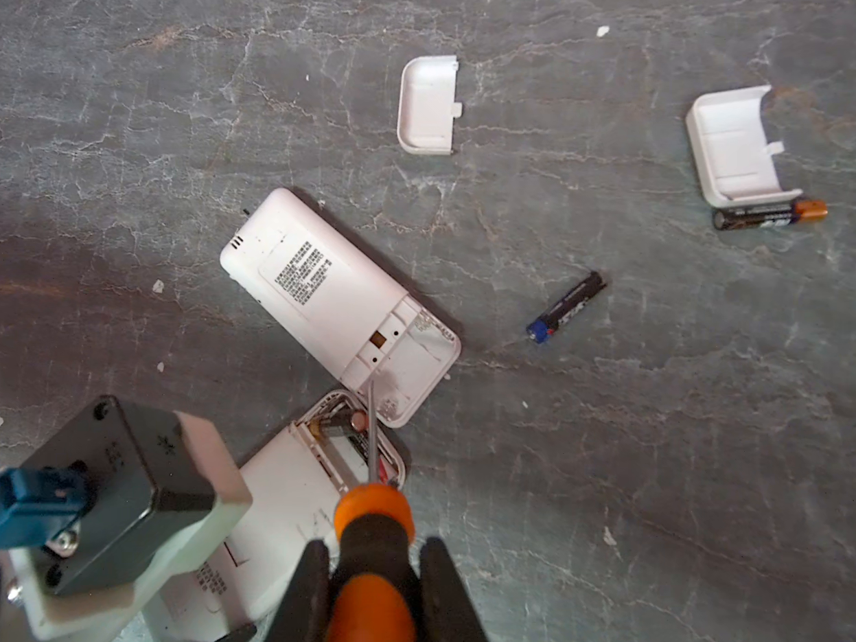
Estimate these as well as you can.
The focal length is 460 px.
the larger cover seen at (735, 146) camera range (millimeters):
230
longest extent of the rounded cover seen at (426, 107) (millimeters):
59
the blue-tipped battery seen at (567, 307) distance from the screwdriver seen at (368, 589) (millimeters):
181
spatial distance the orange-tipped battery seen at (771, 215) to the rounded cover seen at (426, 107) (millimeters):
175
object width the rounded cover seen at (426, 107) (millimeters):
37
